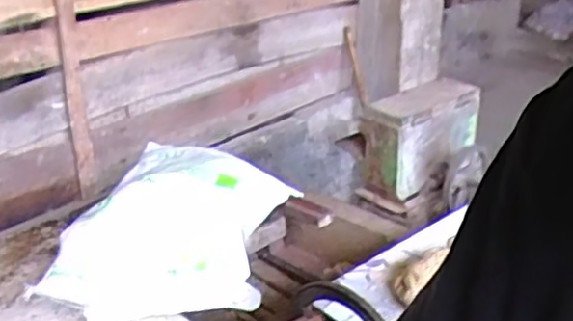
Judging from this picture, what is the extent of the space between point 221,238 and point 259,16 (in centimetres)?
84.9

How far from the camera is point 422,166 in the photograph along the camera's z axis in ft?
5.601

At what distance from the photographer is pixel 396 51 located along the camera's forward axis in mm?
2358

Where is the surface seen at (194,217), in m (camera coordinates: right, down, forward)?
(-0.212, 0.131, 1.489)

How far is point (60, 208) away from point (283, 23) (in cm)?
93.1

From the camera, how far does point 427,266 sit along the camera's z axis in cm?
104.4

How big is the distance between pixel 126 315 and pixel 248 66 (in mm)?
1050

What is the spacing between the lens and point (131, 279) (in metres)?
1.373

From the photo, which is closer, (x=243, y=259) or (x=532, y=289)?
(x=532, y=289)

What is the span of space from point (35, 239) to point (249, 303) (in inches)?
26.21

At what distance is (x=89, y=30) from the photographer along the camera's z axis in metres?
1.658

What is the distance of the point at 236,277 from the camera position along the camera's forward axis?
1.451 meters

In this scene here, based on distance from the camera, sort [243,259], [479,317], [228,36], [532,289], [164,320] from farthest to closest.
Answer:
[228,36] → [243,259] → [164,320] → [479,317] → [532,289]

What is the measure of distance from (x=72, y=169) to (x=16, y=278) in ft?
1.374

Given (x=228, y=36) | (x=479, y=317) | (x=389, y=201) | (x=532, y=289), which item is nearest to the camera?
(x=532, y=289)

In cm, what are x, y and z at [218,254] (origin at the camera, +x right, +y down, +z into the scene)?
(-15.4, 21.4, 146.6)

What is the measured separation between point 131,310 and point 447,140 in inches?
36.24

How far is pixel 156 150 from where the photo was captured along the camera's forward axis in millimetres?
1809

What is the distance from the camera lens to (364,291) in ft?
3.608

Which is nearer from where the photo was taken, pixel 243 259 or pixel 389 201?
pixel 243 259

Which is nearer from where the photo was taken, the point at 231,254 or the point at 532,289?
the point at 532,289

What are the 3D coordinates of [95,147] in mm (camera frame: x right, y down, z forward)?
(-564, -37, 1892)

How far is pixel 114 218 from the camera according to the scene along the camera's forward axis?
1.444m
